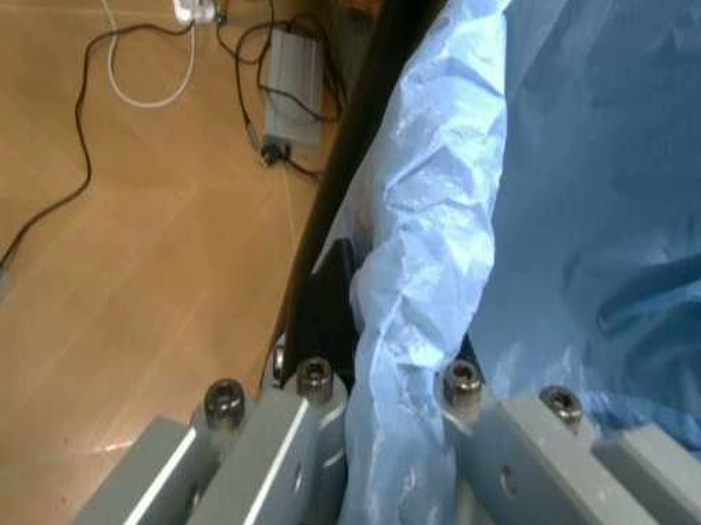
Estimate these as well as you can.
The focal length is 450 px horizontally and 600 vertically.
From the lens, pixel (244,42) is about 115.9 centimeters away.
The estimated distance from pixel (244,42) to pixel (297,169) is 31.5 centimeters.
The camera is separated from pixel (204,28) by 113.7 centimeters.
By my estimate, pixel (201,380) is 84.0 centimeters from the camera.
